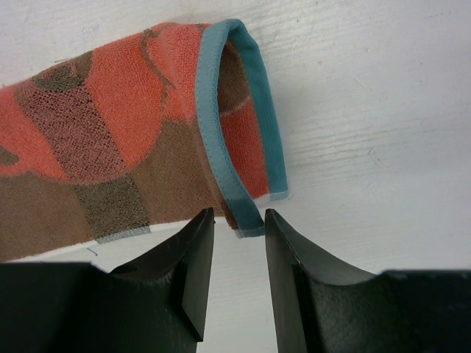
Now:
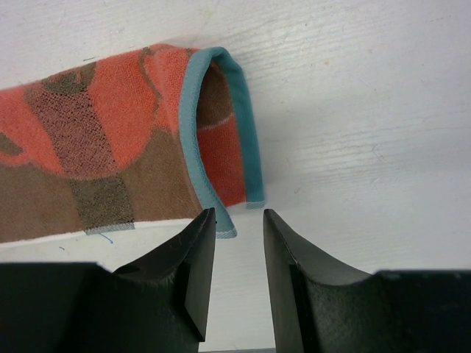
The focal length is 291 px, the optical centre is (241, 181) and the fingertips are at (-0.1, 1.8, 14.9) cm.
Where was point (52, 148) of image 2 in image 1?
[52, 153]
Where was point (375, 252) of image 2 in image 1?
[373, 257]
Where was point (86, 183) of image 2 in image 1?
[93, 188]
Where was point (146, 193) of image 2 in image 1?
[161, 193]
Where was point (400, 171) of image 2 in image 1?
[398, 175]
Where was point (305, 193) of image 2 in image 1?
[299, 198]
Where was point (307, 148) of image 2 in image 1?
[301, 153]
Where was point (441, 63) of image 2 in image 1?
[440, 62]
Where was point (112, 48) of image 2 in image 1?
[86, 47]
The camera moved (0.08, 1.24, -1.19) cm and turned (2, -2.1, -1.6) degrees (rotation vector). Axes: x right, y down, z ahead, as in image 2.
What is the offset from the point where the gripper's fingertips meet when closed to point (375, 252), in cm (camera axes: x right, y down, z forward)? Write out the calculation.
In image 1: (373, 257)
Lens distortion: small
With the camera's turn undone = (373, 257) rotated by (-2, 2.1, 1.6) degrees = (385, 273)
Disparity in y = 273 - 252 = 21 px
Pixels from centre = 273 - 181 = 92 px
Depth = (focal length · move down - pixels from centre · move ahead) / disparity = (291 · 1.24 - 92 · (-1.19)) / 21 = (360.84 - (-109.48)) / 21 = 470.32 / 21 = 22.4 cm
Right of the camera ≈ 10.5 cm
Down from the camera ≈ 5.6 cm
Offset = (right, down, depth) - fingertips = (10.5, 5.6, 22.4) - (-0.1, 1.8, 14.9) = (10.6, 3.8, 7.5) cm
Is that point where the fingertips would close? no
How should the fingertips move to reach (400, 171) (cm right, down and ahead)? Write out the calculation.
In image 1: (398, 175)
Lens distortion: small
With the camera's turn undone = (398, 175) rotated by (-2, 2.1, 1.6) degrees = (412, 190)
Disparity in y = 190 - 171 = 19 px
Pixels from centre = 190 - 181 = 9 px
Depth = (focal length · move down - pixels from centre · move ahead) / disparity = (291 · 1.24 - 9 · (-1.19)) / 19 = (360.84 - (-10.71)) / 19 = 371.55 / 19 = 19.6 cm
Right of the camera ≈ 10.9 cm
Down from the camera ≈ -0.6 cm
Offset = (right, down, depth) - fingertips = (10.9, -0.6, 19.6) - (-0.1, 1.8, 14.9) = (11.0, -2.4, 4.7) cm
Is that point where the fingertips would close? no
